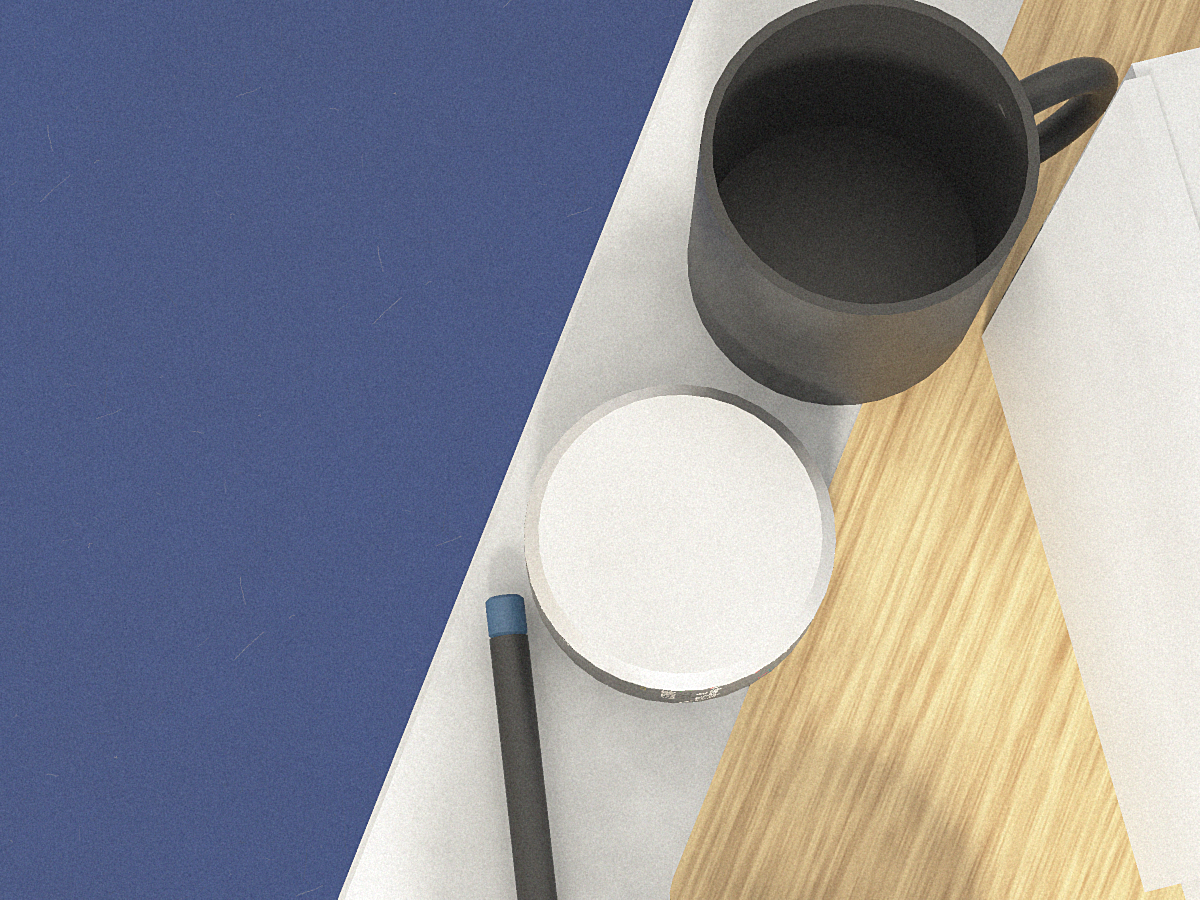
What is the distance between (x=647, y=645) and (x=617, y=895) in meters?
0.07

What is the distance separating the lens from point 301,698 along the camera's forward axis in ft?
5.39

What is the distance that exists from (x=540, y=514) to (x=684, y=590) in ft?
0.14

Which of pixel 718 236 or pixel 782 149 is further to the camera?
pixel 782 149

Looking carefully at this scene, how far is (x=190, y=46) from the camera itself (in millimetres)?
1742

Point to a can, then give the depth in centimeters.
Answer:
(678, 543), 69.0 centimeters

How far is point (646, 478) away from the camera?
0.69 meters

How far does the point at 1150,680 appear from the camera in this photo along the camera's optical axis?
25.24 inches

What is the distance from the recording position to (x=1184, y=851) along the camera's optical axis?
0.65m

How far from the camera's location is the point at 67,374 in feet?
5.55

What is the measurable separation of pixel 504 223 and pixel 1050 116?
3.332ft

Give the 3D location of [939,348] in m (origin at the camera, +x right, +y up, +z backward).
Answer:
(0.094, 0.028, -0.702)

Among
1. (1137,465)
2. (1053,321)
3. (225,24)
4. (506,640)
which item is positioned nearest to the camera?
(1137,465)

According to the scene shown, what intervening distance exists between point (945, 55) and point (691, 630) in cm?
16.7

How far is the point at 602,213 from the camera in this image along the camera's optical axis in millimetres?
1716

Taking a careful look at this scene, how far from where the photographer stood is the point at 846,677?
0.72m

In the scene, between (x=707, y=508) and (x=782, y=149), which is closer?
(x=707, y=508)

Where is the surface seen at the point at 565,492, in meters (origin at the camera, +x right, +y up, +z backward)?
(-0.009, -0.012, -0.693)
